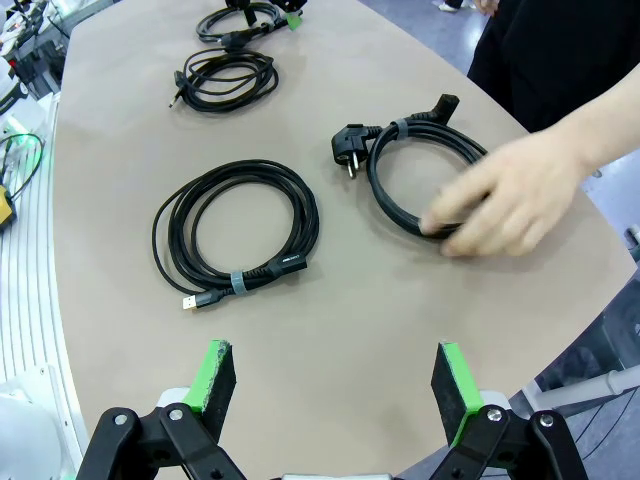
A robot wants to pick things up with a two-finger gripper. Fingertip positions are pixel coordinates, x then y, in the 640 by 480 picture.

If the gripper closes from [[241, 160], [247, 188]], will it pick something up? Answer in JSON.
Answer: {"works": true}

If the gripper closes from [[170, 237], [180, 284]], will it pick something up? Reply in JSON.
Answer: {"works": false, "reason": "too_narrow"}

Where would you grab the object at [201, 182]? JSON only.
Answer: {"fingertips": [[152, 273], [199, 246]]}

